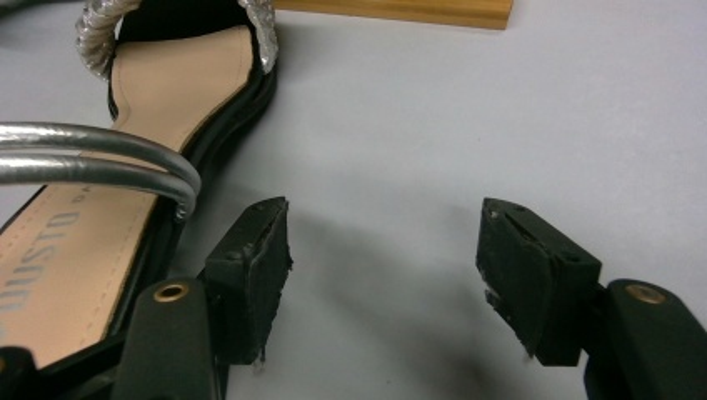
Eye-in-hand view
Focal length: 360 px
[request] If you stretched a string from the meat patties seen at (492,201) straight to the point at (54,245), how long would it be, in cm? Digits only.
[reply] not visible
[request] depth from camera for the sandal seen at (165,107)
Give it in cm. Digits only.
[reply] 14.9
